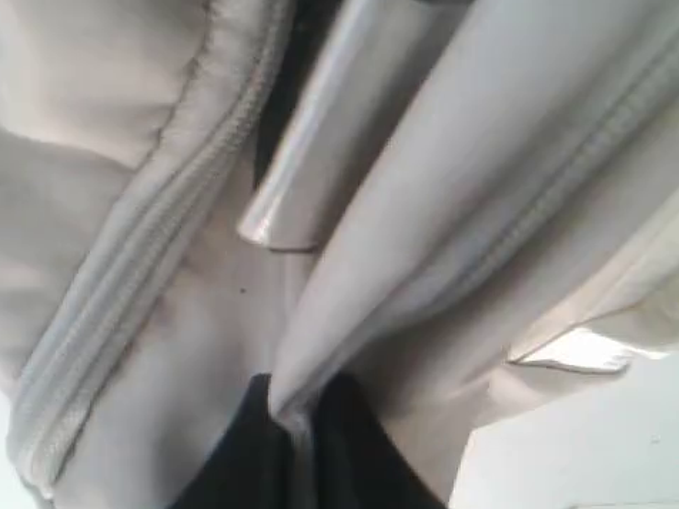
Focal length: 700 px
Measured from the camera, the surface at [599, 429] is 28.2 centimeters away.
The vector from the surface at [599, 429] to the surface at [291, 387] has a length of 20.8 centimeters.
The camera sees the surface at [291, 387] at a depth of 11.0 centimeters.
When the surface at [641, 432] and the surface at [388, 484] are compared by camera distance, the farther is the surface at [641, 432].
